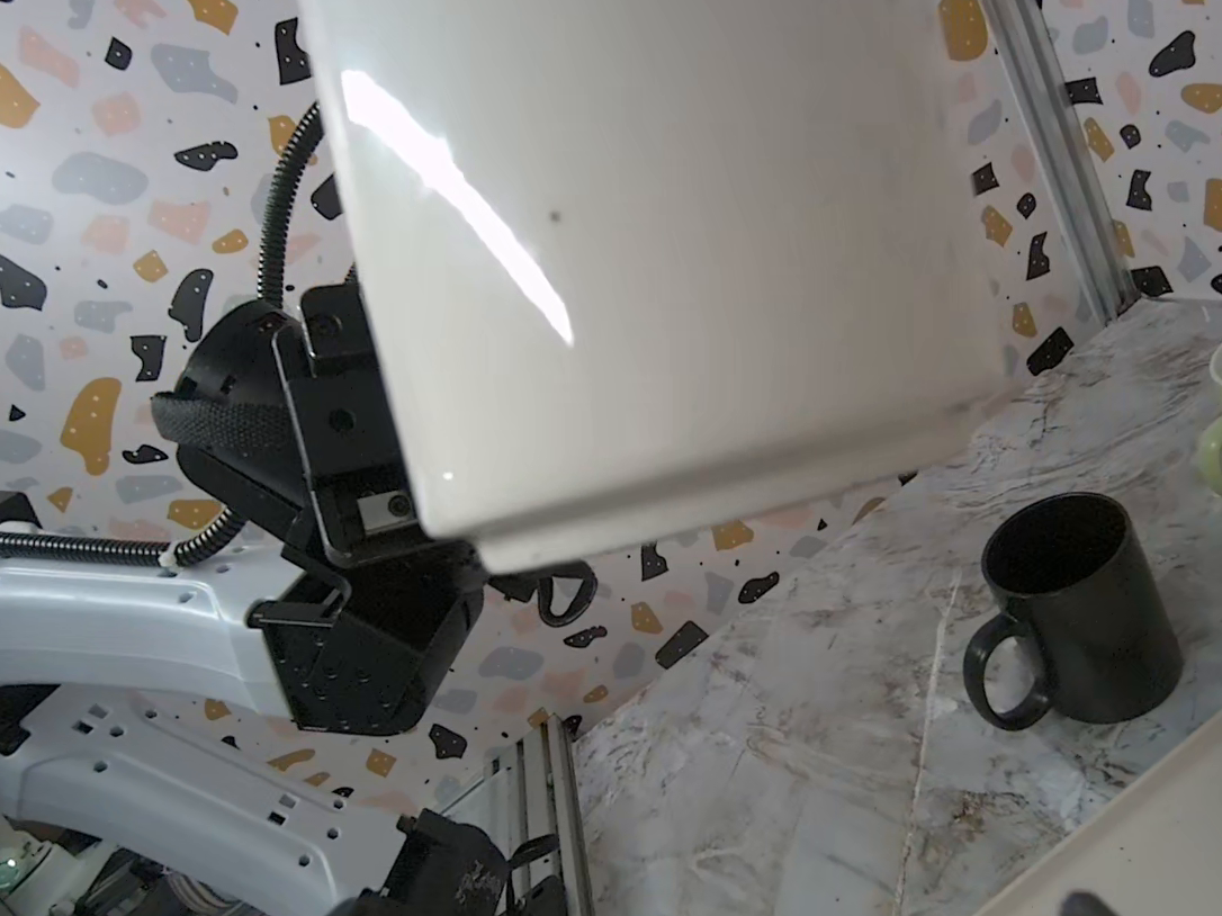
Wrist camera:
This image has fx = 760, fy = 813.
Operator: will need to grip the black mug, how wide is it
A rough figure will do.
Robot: 0.10 m.
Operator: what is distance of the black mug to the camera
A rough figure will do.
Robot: 0.40 m.
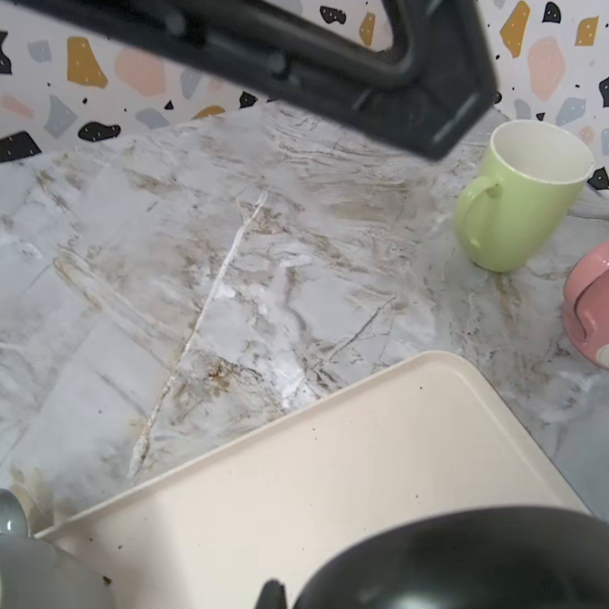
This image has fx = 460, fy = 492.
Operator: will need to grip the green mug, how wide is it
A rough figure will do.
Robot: 0.08 m.
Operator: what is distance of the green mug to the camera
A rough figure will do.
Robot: 0.36 m.
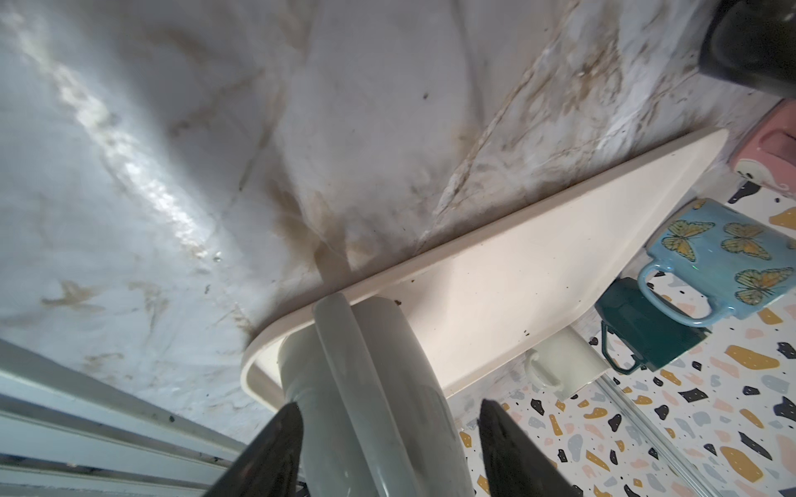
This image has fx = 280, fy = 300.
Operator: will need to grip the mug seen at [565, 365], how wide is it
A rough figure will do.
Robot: 0.10 m.
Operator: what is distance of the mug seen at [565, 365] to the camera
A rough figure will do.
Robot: 0.40 m.
